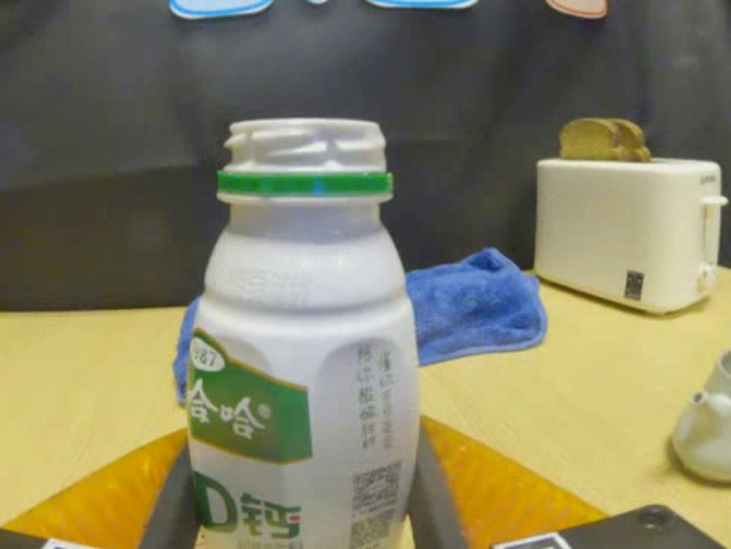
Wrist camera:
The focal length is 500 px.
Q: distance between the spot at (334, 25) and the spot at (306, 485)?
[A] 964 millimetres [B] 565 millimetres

B

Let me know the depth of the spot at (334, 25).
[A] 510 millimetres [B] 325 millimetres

A

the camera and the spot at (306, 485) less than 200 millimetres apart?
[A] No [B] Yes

B

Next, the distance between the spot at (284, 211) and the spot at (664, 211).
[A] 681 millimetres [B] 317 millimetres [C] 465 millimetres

C

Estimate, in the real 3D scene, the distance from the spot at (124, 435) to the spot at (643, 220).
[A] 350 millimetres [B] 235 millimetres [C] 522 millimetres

C

